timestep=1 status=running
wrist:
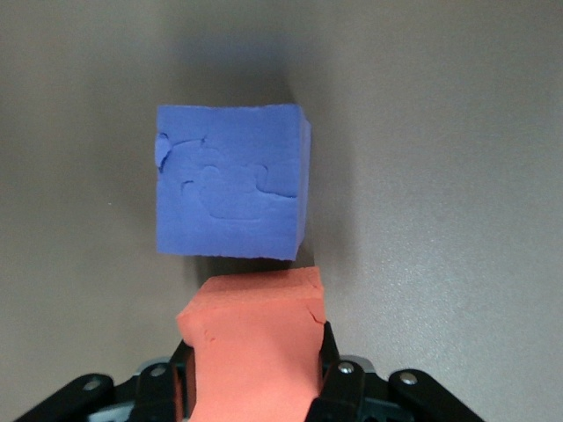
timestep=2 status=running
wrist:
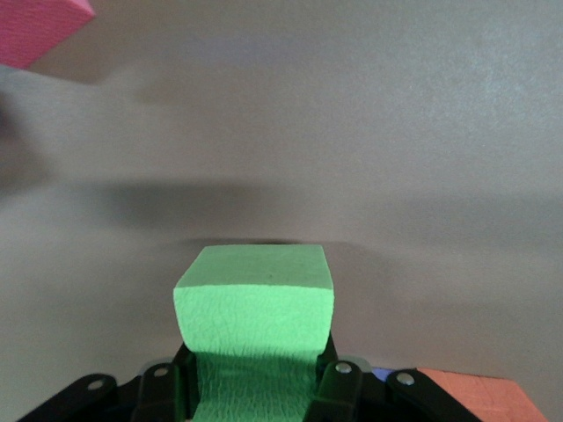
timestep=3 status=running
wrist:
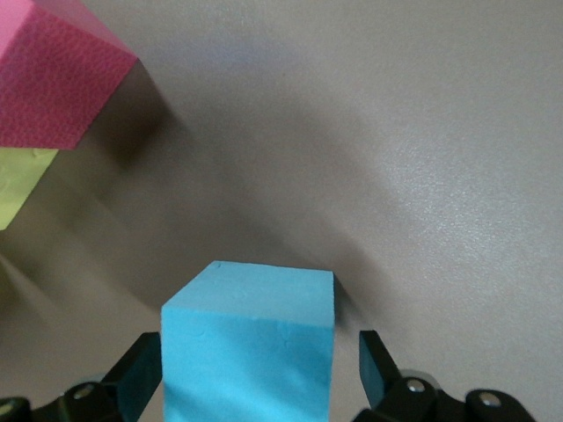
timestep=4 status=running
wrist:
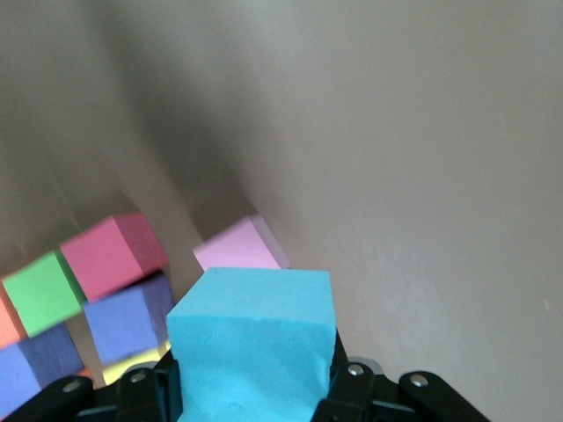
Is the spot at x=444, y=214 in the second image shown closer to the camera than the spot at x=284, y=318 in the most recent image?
no
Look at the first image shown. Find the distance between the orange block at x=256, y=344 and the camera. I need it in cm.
13.1
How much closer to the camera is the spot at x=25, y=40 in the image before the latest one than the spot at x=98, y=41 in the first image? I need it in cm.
8.5
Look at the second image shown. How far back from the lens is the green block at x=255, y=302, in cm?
12.3
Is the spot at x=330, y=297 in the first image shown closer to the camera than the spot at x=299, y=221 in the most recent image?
yes
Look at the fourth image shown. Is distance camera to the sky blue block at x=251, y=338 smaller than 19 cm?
yes
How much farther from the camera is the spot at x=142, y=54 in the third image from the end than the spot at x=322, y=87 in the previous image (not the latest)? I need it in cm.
4.5
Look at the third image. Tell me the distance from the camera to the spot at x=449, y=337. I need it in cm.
16.5
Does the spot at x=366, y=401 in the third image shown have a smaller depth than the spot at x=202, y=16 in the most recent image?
yes
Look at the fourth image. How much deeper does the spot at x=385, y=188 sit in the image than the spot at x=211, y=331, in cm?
22.5
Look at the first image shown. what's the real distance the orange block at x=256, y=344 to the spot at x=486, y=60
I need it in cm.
17.8
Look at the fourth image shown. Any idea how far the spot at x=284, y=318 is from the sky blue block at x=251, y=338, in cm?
1.4
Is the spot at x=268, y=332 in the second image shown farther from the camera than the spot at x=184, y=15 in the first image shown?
no
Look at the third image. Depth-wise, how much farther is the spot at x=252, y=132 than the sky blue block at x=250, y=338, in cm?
4.8
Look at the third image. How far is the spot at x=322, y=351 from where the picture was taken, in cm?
11.1
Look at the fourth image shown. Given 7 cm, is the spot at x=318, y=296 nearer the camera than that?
no
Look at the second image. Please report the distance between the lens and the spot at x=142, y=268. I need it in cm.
22.8
